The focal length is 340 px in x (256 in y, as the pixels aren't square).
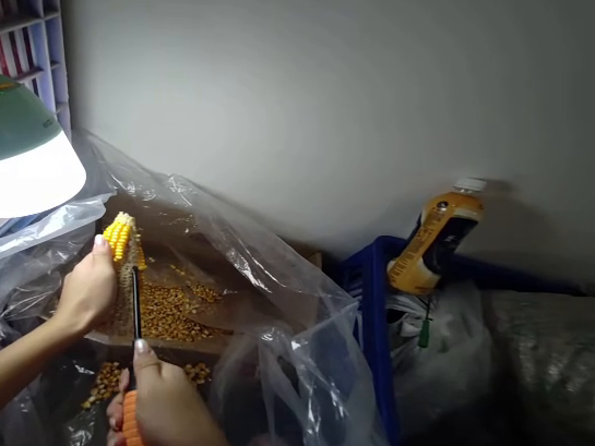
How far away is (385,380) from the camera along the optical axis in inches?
16.88

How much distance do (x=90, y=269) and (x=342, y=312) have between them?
26.3cm

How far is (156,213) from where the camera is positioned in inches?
21.96

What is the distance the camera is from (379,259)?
586 mm

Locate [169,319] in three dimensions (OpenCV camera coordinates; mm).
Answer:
(-251, 259, 646)

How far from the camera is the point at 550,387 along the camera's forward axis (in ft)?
1.653

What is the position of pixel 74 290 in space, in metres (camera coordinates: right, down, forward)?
(-0.199, 0.083, 0.270)

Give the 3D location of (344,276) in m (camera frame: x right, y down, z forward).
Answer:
(0.075, 0.127, 0.661)

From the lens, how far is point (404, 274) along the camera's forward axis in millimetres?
552

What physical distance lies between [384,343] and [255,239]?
0.746 ft

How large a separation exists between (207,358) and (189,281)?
0.288m

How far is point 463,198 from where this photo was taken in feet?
1.699

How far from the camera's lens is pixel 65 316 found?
24.8 centimetres

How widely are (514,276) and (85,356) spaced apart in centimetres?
69.7

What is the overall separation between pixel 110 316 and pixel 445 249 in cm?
44.2

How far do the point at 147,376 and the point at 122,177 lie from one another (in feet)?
1.431

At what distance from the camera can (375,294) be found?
0.525 m

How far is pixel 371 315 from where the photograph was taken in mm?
503
